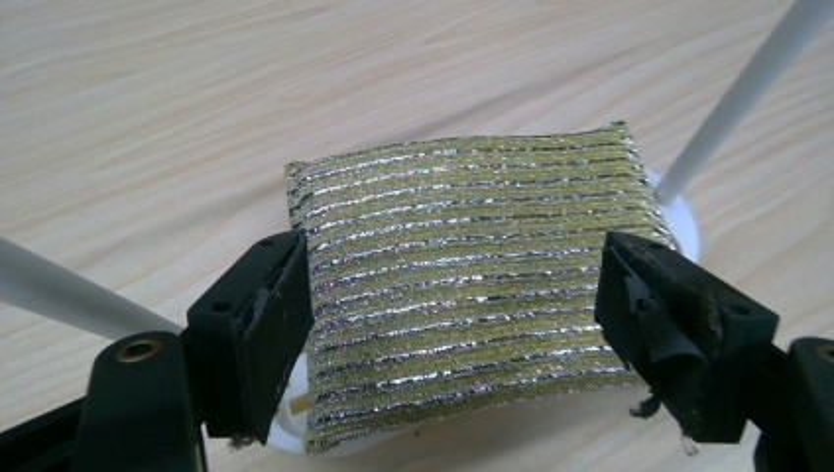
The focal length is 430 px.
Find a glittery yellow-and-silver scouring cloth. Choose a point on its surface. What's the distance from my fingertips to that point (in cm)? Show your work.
Where the fingertips would meet: pixel (453, 264), depth ≈ 11.4 cm
Glittery yellow-and-silver scouring cloth: pixel (455, 225), depth ≈ 13.5 cm
Forward = object depth - fingertip depth = 13.5 - 11.4 = 2.1 cm
Right of the fingertips ≈ 0.2 cm
Down from the fingertips ≈ -1.1 cm
Total distance = √(forward² + right² + down²) = √(2.1² + 0.2² + (-1.1)²) = 2.4 cm
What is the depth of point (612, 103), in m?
0.210
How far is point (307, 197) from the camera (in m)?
0.144
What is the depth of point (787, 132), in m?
0.196
